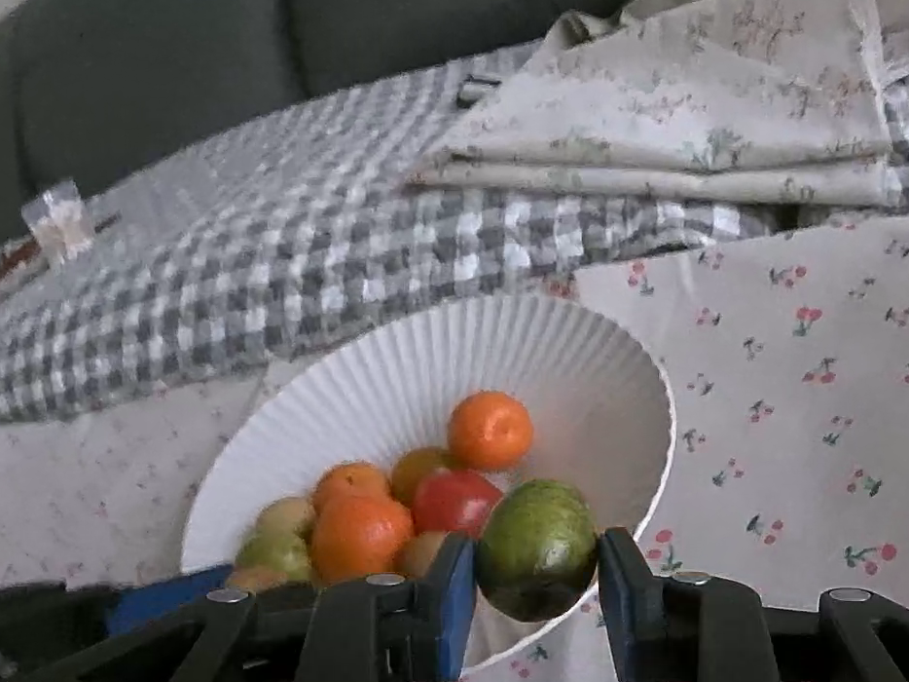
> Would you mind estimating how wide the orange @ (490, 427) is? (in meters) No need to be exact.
0.03 meters
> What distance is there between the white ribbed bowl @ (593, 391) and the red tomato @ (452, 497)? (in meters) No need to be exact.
0.08 meters
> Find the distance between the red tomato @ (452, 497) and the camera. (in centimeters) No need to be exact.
27 centimeters
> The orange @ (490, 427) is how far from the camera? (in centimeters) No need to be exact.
29 centimeters
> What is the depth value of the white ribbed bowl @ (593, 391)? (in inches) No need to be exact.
12 inches
